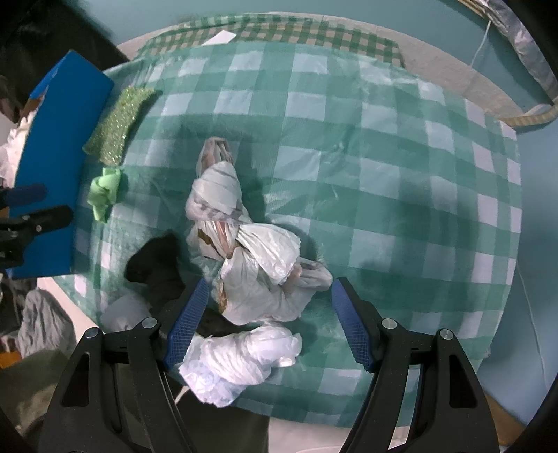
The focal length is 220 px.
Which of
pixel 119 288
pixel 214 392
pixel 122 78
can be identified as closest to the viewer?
pixel 214 392

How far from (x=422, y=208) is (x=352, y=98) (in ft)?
0.384

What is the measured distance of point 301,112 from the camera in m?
0.171

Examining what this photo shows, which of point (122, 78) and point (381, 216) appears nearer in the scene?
point (381, 216)

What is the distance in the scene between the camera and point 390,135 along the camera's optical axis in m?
0.156

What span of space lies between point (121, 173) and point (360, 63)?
290 mm

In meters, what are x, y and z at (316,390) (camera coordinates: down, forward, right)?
(0.150, 0.149, 0.042)

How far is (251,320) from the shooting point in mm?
130

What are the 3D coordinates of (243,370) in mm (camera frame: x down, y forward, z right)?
(98, 120, -18)

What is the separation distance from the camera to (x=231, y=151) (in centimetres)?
17.7

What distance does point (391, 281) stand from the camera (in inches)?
5.84

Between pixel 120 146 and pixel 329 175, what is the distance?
0.746ft

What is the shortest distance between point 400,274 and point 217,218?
0.483 feet

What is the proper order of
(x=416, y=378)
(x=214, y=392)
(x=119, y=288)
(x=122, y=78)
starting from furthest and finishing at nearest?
(x=122, y=78)
(x=119, y=288)
(x=416, y=378)
(x=214, y=392)

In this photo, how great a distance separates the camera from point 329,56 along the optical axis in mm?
170

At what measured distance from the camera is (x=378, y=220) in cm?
15.4

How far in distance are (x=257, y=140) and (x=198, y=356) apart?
0.182 m

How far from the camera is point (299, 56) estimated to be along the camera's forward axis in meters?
0.175

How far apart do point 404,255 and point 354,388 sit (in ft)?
0.422

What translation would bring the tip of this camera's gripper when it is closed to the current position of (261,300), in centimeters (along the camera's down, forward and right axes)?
(1.1, 0.3, -0.7)

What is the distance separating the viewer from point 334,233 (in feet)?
0.521

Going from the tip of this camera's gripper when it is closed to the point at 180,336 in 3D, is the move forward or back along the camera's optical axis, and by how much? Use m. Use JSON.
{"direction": "back", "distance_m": 0.055}

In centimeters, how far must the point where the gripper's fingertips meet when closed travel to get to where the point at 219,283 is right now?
3.6

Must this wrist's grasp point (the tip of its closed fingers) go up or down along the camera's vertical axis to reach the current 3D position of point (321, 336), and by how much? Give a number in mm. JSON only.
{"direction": "down", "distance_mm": 53}

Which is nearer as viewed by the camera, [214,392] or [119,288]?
[214,392]

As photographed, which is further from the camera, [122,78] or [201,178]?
[122,78]

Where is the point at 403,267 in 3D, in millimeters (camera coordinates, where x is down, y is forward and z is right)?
(34, 147, 108)
